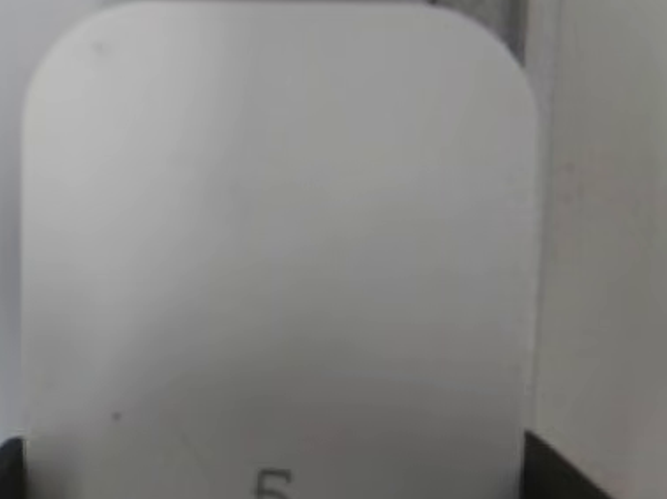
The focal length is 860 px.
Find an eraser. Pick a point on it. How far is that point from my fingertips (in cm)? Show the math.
Where the fingertips would meet: at (267, 491), depth ≈ 12.1 cm
Eraser: at (276, 376), depth ≈ 10.5 cm
Forward = object depth − fingertip depth = 10.5 − 12.1 = -1.6 cm
Right of the fingertips ≈ 0.1 cm
Down from the fingertips ≈ -1.7 cm
Total distance = √(forward² + right² + down²) = √((-1.6)² + 0.1² + (-1.7)²) = 2.3 cm
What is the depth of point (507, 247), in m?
0.10
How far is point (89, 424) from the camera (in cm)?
10.6
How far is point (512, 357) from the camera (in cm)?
10.5
